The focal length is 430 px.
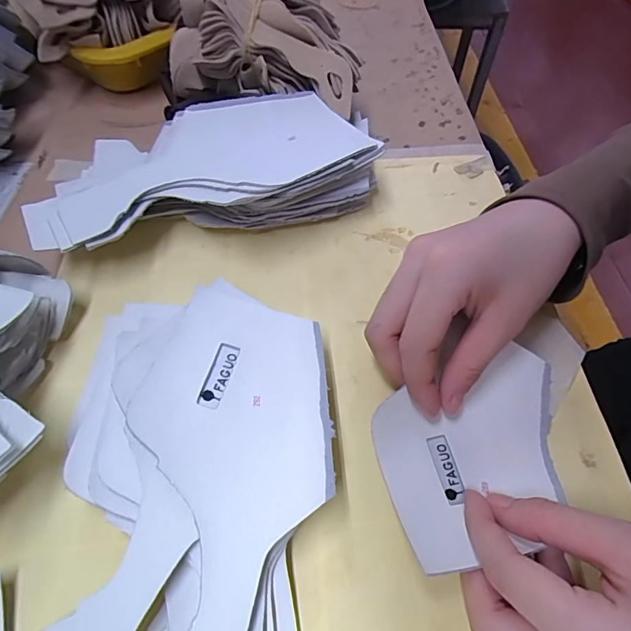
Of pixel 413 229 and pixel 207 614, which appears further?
pixel 413 229

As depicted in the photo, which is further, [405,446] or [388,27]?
[388,27]

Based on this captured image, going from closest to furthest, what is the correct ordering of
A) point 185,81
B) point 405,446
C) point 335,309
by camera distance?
point 405,446, point 335,309, point 185,81

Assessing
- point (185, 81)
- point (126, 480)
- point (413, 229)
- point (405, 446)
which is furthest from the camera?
point (185, 81)

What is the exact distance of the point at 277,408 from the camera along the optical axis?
0.208 meters

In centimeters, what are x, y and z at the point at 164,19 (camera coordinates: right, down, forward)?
(-13.0, -25.6, 38.0)

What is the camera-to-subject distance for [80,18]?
34.1cm

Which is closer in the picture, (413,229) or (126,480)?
(126,480)

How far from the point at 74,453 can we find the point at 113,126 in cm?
28.4

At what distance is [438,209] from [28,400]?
28.9 cm

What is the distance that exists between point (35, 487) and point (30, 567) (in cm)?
3.5

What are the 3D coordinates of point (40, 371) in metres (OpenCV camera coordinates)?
(-0.153, 0.031, 0.242)

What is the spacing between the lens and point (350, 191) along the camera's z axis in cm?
29.0

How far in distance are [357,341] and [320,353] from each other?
39 mm

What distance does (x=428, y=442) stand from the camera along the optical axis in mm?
221

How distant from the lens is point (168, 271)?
0.938ft

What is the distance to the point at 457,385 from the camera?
8.46 inches

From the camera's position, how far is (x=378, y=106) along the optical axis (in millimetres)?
383

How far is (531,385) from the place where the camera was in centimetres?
22.4

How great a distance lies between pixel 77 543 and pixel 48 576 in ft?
0.052

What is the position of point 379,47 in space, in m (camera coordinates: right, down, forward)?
(0.066, -0.272, 0.437)

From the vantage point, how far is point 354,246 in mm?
296

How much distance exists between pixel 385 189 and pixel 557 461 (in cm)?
21.7
